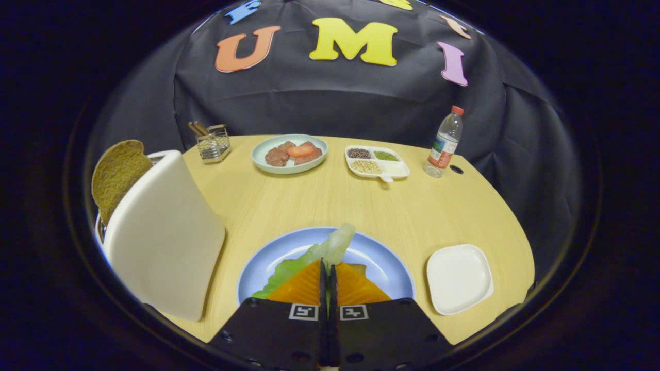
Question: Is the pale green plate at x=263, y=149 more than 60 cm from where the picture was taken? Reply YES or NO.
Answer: NO

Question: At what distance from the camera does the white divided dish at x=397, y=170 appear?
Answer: About 15.7 in from the camera.

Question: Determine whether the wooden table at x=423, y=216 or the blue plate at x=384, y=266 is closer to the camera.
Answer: The blue plate is nearer the lens.

